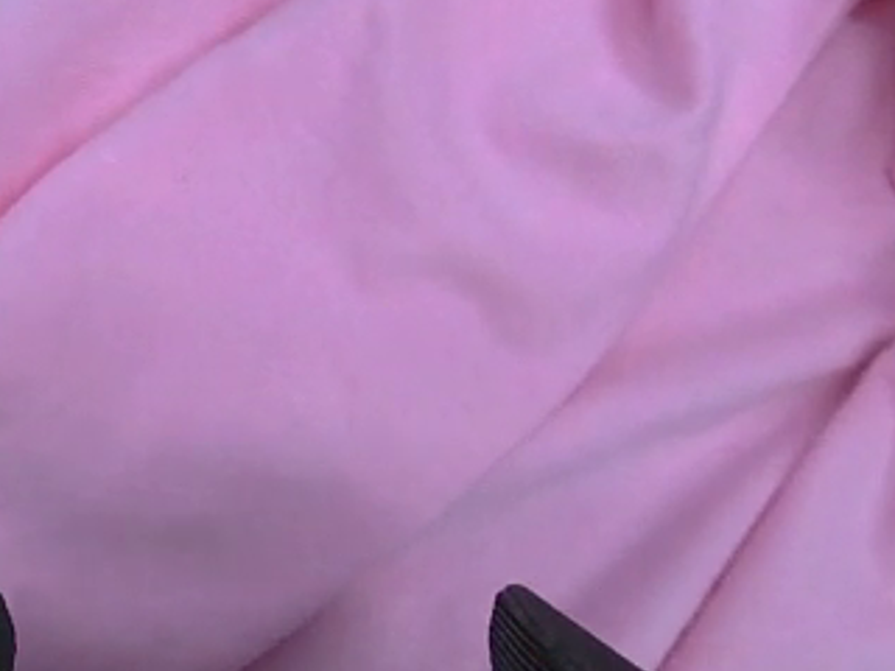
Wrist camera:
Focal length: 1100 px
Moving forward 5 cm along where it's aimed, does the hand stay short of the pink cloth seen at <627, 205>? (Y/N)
Y
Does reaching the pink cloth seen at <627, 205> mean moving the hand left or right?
From what I can see, right.
